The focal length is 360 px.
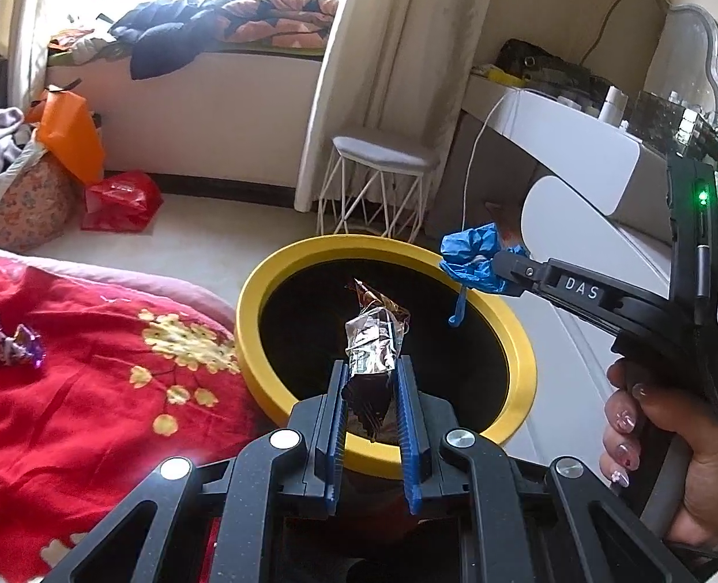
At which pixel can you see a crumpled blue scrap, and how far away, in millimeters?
(469, 254), 257 millimeters

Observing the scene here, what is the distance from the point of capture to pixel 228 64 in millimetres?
1079

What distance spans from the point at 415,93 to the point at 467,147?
0.969 ft

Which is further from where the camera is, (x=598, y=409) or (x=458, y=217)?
(x=458, y=217)

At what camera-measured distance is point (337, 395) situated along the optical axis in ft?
0.33

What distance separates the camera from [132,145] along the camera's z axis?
4.054ft

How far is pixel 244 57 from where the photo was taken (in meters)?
1.07

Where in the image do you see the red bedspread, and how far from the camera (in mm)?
[78, 410], 179 mm

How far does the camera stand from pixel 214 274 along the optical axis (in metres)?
1.09

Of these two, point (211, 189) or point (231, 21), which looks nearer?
point (231, 21)

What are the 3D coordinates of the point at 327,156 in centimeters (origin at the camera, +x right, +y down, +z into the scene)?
(-10.8, -45.4, 113.6)

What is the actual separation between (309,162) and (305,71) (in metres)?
0.39

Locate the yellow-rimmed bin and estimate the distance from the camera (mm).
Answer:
(246, 347), 239 mm

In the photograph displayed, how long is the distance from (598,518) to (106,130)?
1786mm

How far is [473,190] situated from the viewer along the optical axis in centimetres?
135.4

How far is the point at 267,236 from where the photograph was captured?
1.31m

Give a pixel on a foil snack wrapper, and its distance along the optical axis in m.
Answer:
(372, 341), 0.129 m

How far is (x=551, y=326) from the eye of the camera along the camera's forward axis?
0.59 meters

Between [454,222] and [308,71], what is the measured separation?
859mm

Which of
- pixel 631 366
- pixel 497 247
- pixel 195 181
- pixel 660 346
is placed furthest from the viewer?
pixel 195 181

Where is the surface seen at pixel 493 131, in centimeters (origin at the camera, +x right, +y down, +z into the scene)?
(52.2, -62.1, 121.2)
